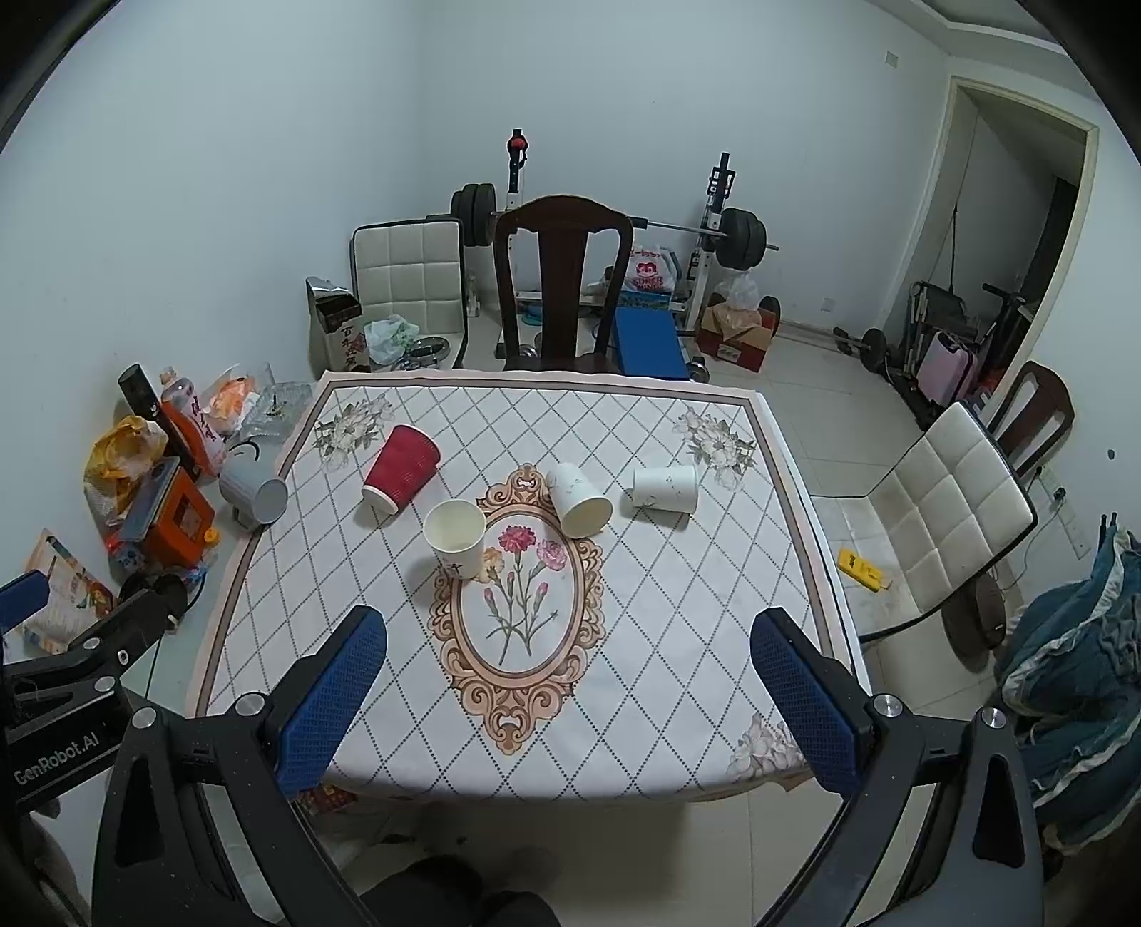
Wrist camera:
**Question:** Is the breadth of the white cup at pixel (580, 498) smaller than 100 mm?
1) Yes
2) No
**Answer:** 1

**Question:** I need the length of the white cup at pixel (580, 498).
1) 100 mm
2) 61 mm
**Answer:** 1

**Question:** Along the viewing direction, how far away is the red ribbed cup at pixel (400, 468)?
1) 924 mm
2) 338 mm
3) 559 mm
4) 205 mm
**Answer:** 3

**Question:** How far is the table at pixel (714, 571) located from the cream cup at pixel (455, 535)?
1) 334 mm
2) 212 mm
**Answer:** 1

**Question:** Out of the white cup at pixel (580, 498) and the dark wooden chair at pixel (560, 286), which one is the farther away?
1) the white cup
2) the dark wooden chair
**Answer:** 2

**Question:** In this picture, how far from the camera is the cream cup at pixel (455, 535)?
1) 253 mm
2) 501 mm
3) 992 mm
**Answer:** 2

